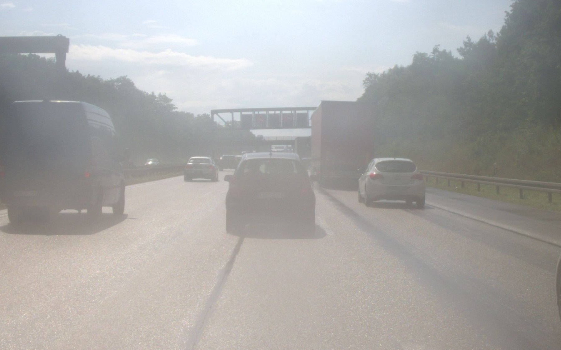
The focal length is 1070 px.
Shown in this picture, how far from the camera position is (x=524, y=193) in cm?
4120

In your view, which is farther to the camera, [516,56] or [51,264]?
[516,56]

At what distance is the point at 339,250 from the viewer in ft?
56.8

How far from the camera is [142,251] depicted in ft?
53.9

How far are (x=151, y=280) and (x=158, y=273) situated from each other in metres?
0.77

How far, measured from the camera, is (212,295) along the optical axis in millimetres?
11750

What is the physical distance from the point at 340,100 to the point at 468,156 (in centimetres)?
2348

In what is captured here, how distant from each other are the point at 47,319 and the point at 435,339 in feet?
11.8

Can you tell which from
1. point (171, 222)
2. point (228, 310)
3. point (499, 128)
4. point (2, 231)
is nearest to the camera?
point (228, 310)

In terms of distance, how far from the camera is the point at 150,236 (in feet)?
64.9

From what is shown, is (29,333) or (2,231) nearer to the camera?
(29,333)

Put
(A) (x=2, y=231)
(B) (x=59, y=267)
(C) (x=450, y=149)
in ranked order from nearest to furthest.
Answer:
(B) (x=59, y=267)
(A) (x=2, y=231)
(C) (x=450, y=149)

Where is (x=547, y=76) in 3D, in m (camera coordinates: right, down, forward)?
(14.97, -5.49, 60.01)

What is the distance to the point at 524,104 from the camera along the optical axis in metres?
68.9

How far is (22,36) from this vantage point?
47280mm

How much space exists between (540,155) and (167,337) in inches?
1722

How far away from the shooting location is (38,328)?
31.5 feet

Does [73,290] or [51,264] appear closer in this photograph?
[73,290]

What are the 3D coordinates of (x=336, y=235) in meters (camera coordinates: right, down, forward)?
(1.06, 1.14, 20.21)

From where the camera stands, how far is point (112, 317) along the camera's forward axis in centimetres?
1002

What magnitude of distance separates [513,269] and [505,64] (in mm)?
61878

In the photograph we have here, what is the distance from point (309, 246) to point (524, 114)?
50.8m

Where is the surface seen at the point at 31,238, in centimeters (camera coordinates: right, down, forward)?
(-444, 112, 1912)
